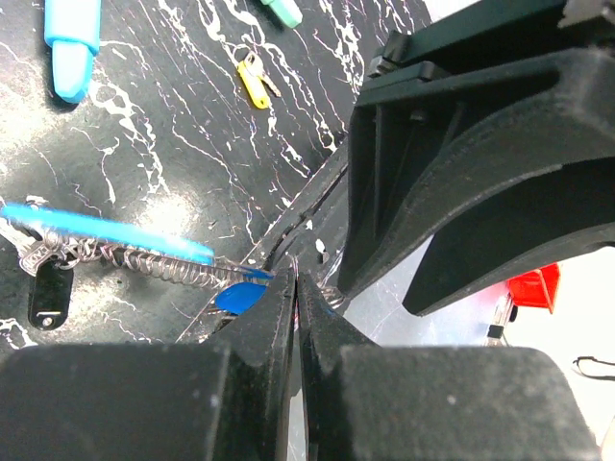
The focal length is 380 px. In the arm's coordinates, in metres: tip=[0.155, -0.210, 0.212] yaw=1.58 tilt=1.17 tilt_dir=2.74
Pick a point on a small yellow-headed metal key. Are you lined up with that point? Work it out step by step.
Small yellow-headed metal key: pixel (251, 69)
Where the gripper would land if lowered vertically: (124, 278)
Error right in the image ≈ 0.103 m
Error up in the image ≈ 0.208 m
Image right, in the arm's axes = (cos(yaw), sin(yaw)) = (cos(1.58), sin(1.58)) = (-0.009, 1.000)
Image up, in the arm's axes = (-sin(yaw), cos(yaw)) = (-1.000, -0.009)
Move = error right × image right + error up × image up = 0.103 × (-0.009, 1.000) + 0.208 × (-1.000, -0.009) = (-0.209, 0.101) m
New position = tip + move = (0.155, -0.210) + (-0.209, 0.101) = (-0.054, -0.109) m
Length of the move = √((-0.209)² + 0.101²) = 0.232 m
Lined up (within 0.02 m)? 0.232 ≥ 0.02, so no
